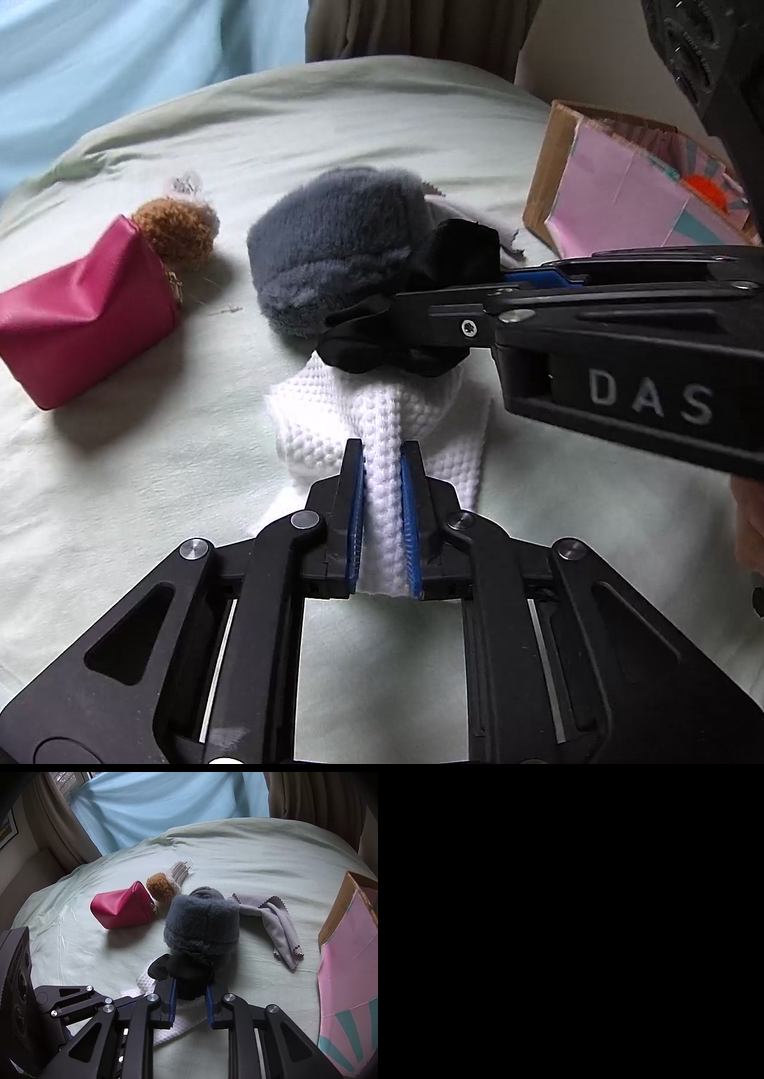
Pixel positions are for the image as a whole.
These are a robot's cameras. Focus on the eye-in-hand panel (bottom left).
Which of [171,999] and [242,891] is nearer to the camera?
[171,999]

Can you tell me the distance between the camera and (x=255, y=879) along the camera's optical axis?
0.223 metres

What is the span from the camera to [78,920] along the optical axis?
0.313 m

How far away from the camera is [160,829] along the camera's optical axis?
2.347 ft

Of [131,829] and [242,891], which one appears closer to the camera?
[242,891]

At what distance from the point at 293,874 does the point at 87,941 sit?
43.1 cm

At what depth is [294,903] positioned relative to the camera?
17.2 cm

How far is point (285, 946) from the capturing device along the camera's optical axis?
134 millimetres

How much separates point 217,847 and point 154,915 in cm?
26.3

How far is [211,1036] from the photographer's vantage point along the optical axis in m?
0.114

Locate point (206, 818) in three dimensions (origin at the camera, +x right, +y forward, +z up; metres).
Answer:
(0.098, 0.616, 0.648)

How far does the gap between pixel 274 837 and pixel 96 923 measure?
1.738 ft

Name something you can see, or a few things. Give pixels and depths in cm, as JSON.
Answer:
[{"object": "grey fluffy hat", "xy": [202, 920], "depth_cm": 11.6}, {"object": "pale green bed sheet", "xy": [236, 850], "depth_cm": 30.3}]

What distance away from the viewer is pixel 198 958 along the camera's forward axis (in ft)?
0.392

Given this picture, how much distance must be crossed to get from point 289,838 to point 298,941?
15.08 inches

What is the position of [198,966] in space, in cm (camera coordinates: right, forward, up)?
(0.7, 11.3, -2.6)

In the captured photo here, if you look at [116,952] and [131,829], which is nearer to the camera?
[116,952]

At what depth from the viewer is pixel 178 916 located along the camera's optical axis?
128 mm
